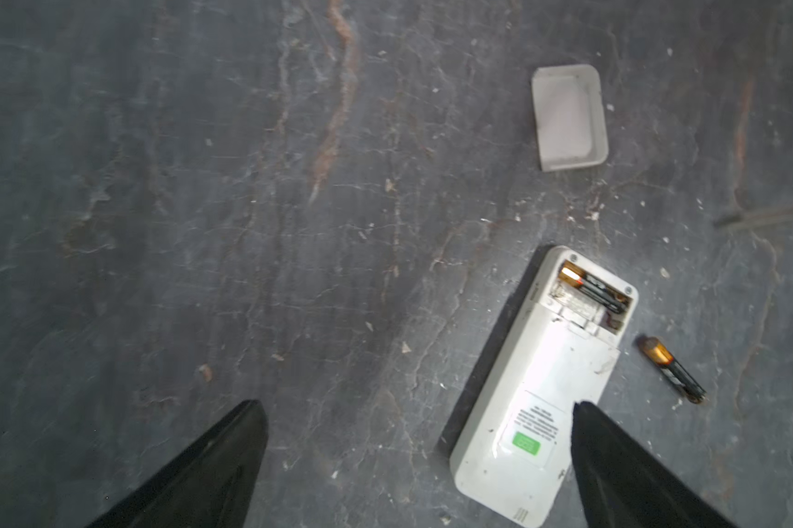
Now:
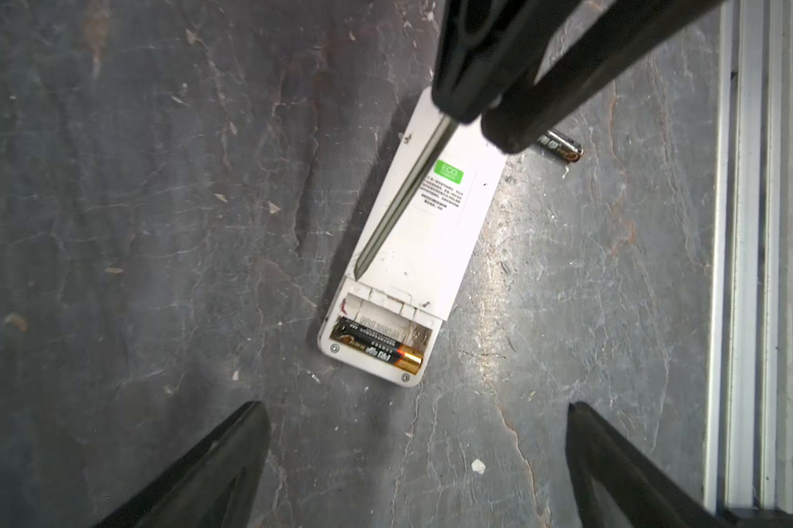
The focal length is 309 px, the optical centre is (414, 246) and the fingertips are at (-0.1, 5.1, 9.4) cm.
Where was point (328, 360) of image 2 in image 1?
[407, 492]
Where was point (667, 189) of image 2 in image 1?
[783, 458]
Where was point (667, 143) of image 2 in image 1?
out of view
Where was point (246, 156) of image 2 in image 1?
[399, 298]
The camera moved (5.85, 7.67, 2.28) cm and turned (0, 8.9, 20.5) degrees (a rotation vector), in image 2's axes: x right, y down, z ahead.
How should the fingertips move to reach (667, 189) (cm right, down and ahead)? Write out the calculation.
Same point in image 1: (783, 458)
Lens distortion: small, but non-square pixels can throw off triangulation
Depth by eye ≈ 20.5 cm
Right of the camera ≈ 16.8 cm
Down from the camera ≈ -3.5 cm
From the fingertips = (right, down, depth) − fingertips = (16.8, -3.5, 20.5) − (-0.1, 5.1, 9.4) = (16.9, -8.6, 11.1) cm
Between the fingers? no
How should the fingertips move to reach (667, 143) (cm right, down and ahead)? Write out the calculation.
Same point in image 1: out of view, so can't triangulate
Depth by eye ≈ 20.8 cm
Right of the camera ≈ 17.0 cm
Down from the camera ≈ -6.5 cm
From the fingertips = (right, down, depth) − fingertips = (17.0, -6.5, 20.8) − (-0.1, 5.1, 9.4) = (17.1, -11.6, 11.4) cm
Between the fingers? no
